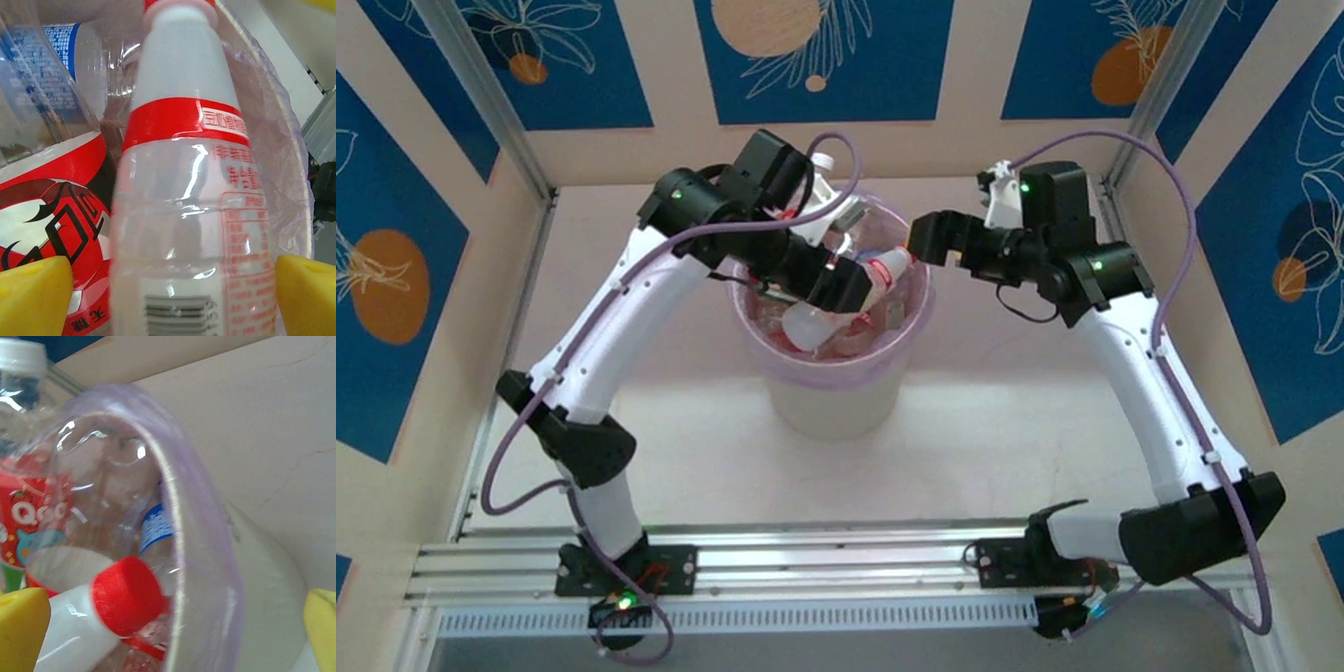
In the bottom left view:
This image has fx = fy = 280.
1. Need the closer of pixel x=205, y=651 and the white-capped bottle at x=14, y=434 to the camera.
pixel x=205, y=651
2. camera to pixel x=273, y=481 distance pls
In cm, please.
41.1 centimetres
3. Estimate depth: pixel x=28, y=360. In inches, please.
6.9 inches
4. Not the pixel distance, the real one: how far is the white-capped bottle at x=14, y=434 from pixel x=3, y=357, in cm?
4.8 centimetres
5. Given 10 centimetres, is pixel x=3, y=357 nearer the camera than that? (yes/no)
no
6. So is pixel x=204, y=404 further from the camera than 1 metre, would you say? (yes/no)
no
